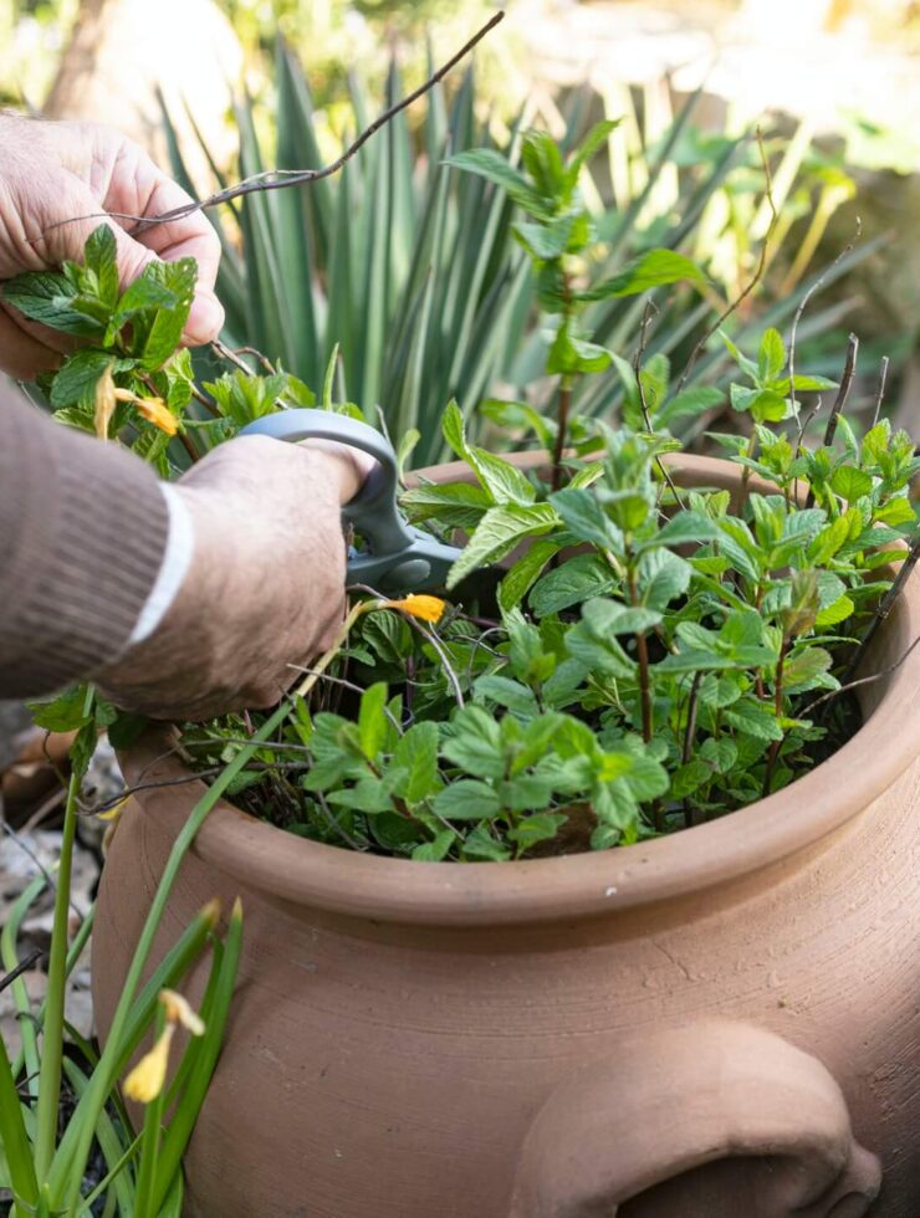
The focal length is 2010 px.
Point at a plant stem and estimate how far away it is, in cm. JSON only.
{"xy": [57, 981], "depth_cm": 71.8}
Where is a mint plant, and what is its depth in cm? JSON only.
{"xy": [566, 267], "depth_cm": 67.0}
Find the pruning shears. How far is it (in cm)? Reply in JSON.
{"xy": [372, 506], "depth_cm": 70.4}
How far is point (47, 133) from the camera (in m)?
0.75
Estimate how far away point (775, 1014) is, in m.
0.63
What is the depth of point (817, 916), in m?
0.64
